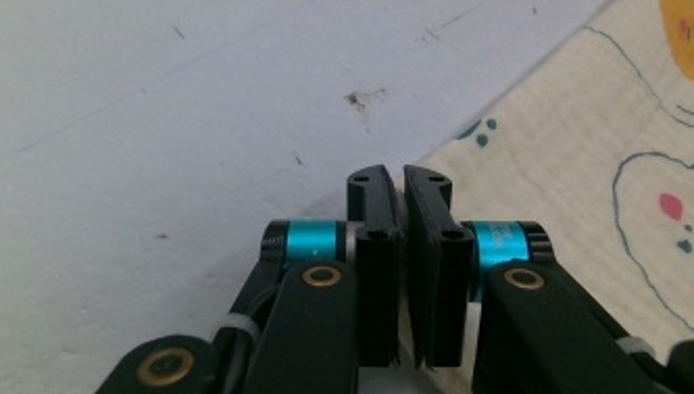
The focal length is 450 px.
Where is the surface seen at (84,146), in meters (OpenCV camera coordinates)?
(-0.067, -0.013, 0.115)

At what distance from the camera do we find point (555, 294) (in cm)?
6.7

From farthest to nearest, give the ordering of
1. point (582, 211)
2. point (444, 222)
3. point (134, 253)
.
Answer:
1. point (582, 211)
2. point (134, 253)
3. point (444, 222)

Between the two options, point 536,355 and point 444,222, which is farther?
point 444,222

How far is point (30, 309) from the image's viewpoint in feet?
0.312

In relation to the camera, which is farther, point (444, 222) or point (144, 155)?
point (144, 155)

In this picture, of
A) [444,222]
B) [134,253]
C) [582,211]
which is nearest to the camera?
[444,222]

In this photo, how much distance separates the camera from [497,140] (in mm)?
125

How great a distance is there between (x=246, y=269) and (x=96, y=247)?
1.36 inches

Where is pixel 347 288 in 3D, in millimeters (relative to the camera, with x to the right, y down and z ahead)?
(0, 14, 70)

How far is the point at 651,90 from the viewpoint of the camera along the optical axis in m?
0.165

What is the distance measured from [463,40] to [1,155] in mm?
143

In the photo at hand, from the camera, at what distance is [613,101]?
0.156 meters

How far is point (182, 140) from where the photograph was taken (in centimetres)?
12.0

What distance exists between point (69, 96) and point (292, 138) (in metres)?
0.061

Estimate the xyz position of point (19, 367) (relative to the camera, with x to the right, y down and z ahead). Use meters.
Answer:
(-0.065, 0.034, 0.090)

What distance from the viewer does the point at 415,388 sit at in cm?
8.5

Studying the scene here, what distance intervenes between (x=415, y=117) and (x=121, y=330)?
9.6 cm

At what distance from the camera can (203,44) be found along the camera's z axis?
13.7 centimetres

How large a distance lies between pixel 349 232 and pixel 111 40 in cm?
10.0

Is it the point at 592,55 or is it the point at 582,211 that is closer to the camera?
the point at 582,211

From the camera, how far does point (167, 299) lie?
0.101 metres

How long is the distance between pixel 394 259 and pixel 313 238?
0.016 m
